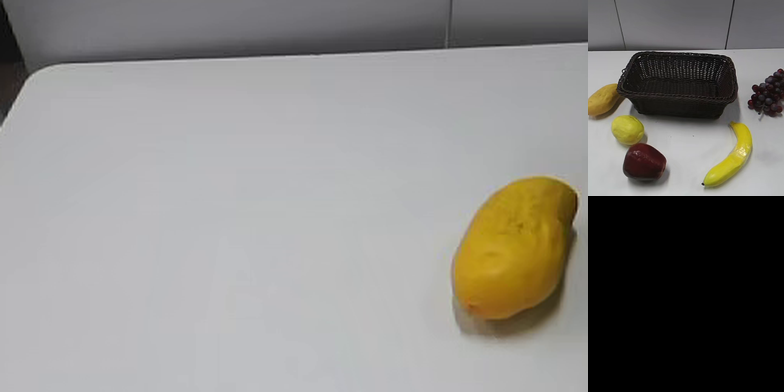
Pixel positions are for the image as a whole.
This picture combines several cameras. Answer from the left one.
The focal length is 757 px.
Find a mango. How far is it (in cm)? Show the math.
Pixel: (516, 244)
Edge pixels: (465, 234), (566, 262)
Size in the image = √((566 − 465)² + (262 − 234)²) = 105 px
Real size ≈ 6.3 cm
Depth = focal length × real size / size in the image = 757 × 6.3 / 105 = 45.4 cm
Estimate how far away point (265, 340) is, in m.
0.475
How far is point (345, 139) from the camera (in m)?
0.622
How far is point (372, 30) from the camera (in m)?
0.739
